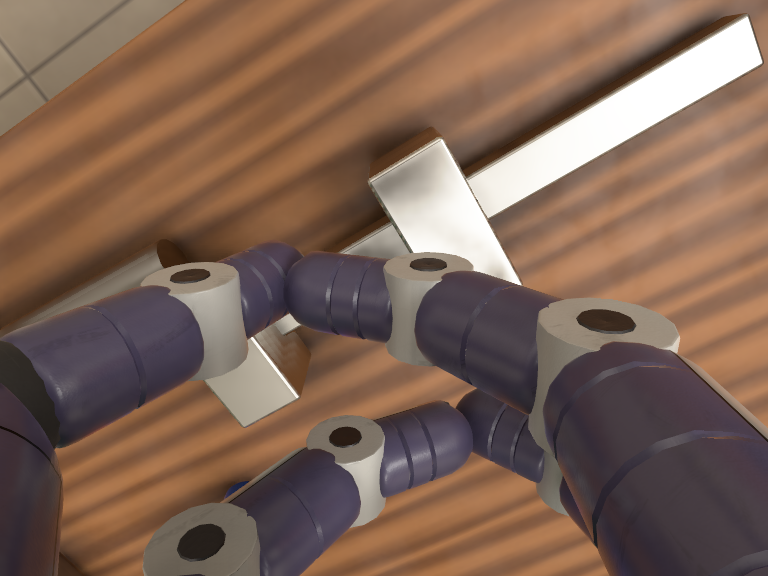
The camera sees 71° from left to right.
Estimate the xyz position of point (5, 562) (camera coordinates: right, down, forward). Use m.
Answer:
(-0.047, 0.034, 0.067)

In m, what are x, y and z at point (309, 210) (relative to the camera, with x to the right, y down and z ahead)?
(-0.037, -0.039, 0.271)

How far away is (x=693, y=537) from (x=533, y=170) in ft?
0.663

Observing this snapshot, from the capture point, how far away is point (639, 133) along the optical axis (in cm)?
24.1

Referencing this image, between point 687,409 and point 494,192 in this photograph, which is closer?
point 687,409

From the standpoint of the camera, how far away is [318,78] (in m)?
0.249

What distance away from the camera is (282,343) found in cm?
27.1

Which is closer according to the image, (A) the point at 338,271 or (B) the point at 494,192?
(A) the point at 338,271

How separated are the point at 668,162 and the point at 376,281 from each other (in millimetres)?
187

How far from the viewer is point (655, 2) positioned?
0.237 m

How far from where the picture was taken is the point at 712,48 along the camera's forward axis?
0.747ft

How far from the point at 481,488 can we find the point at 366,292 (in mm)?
230

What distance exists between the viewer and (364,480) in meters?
0.169

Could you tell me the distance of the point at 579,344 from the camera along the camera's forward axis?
0.105 metres

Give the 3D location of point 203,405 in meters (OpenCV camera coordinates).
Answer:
(-0.104, 0.068, 0.313)

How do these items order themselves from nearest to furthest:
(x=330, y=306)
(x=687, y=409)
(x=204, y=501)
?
1. (x=687, y=409)
2. (x=330, y=306)
3. (x=204, y=501)

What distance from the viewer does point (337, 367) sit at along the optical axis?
30.4 cm

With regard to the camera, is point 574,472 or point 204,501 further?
point 204,501

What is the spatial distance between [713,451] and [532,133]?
0.199 metres

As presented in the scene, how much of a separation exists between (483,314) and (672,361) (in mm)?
42

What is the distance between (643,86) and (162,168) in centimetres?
22.4

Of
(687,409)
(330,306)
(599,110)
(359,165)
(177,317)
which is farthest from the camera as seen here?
(359,165)

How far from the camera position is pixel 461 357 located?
13.2 centimetres
